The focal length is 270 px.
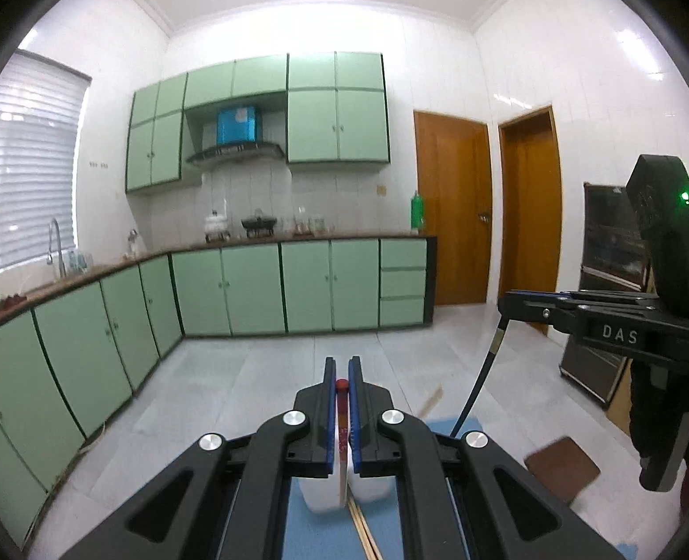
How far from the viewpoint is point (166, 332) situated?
168.5cm

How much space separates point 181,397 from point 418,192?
7.537 feet

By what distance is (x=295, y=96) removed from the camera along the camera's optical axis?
170.8 cm

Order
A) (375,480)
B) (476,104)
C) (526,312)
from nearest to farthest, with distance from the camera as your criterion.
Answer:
(526,312) < (375,480) < (476,104)

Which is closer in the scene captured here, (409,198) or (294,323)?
(294,323)

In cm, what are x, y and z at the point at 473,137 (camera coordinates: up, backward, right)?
(149.0, -229.3, 133.6)

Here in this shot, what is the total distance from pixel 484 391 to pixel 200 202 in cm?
272.5

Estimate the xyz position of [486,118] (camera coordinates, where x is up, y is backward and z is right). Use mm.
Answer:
(1767, -2242, 1530)

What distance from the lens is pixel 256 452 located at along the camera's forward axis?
5.9cm

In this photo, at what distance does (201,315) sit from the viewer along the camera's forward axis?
1959mm

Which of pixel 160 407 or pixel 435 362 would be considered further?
pixel 435 362

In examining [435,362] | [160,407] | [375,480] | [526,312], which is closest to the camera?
[526,312]

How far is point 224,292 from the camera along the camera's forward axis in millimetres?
1933

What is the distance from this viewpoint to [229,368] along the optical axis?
1.598 meters

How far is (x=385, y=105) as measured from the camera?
5.839 ft

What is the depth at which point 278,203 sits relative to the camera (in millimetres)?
2317

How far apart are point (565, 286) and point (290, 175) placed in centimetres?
252.6

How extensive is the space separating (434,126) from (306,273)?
188.6cm

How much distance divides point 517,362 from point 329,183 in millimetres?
2097

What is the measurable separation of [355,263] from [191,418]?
4.839 feet

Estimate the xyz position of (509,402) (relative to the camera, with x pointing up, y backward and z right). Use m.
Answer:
(-0.640, -1.147, 0.891)

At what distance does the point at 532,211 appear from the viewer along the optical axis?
6.832 feet

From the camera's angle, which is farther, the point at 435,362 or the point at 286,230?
the point at 286,230
